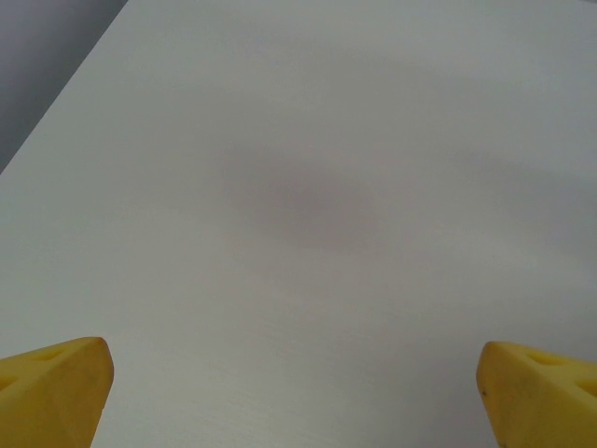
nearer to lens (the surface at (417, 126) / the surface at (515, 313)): The surface at (515, 313).
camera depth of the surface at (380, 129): 31.6 centimetres.
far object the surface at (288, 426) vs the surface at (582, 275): The surface at (582, 275).
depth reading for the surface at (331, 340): 25.4 centimetres.
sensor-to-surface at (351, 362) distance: 24.8 centimetres.
